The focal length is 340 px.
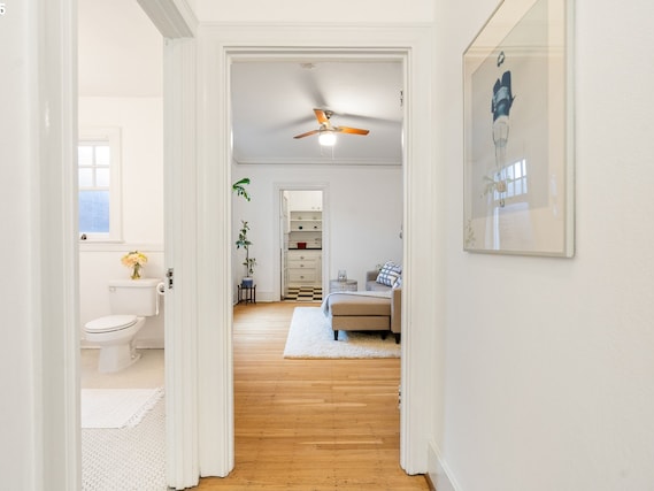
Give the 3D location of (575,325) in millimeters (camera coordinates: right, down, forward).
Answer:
(560, 182, 787)

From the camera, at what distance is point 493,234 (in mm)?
1131

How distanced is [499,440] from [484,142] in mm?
979

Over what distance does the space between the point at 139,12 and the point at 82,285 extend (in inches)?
98.9

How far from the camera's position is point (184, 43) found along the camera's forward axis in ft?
5.18

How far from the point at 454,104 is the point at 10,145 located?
4.85ft

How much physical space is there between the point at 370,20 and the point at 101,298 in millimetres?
3301

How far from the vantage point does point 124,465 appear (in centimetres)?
175

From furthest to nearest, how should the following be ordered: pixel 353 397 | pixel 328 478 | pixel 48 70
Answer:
pixel 353 397 → pixel 328 478 → pixel 48 70

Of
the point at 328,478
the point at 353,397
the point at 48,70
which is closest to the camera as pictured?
the point at 48,70

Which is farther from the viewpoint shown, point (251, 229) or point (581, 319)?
point (251, 229)

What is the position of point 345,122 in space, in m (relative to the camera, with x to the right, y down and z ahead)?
(0.23, -1.54, 4.30)

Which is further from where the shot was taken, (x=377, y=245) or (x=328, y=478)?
(x=377, y=245)

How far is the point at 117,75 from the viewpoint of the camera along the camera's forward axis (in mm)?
2834

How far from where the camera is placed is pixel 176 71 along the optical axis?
62.0 inches

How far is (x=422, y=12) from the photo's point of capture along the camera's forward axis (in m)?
1.68

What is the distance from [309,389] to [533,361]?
2.01 meters

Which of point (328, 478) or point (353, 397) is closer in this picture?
point (328, 478)

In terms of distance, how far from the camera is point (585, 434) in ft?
2.49

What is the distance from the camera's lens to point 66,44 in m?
0.76

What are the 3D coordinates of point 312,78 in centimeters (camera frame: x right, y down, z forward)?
(-14, -149, 307)

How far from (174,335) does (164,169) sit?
77 centimetres

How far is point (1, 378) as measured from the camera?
0.68 metres
